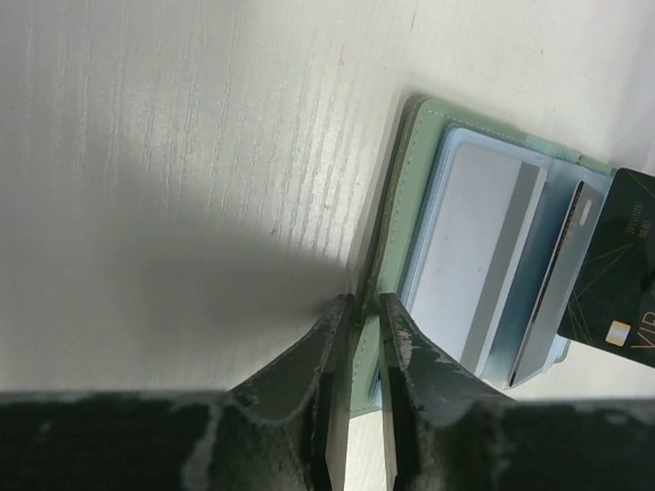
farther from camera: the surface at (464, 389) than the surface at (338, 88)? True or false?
false
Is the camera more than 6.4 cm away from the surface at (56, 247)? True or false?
true
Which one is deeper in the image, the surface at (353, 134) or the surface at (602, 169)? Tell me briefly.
Looks like the surface at (602, 169).
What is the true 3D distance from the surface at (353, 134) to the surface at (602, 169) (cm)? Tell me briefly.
About 14.2 cm.
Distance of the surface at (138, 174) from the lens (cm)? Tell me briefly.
Depth: 10.3 cm.
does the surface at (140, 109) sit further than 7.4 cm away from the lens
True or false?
true
